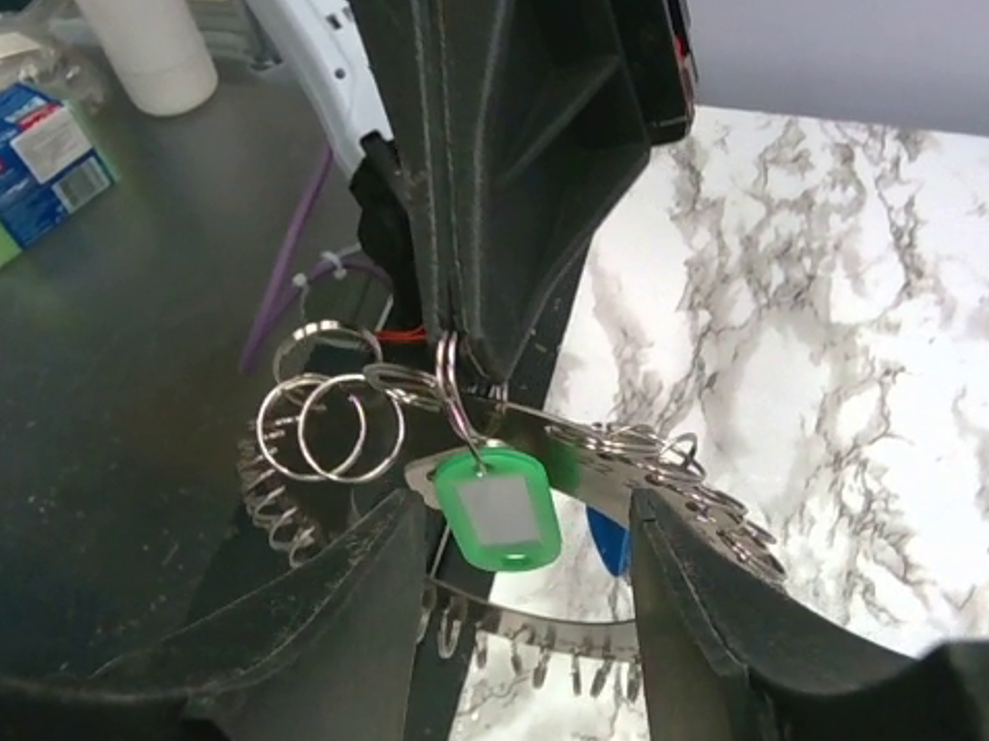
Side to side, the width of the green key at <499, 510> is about 0.8 inches.
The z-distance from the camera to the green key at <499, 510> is 6.2 inches.
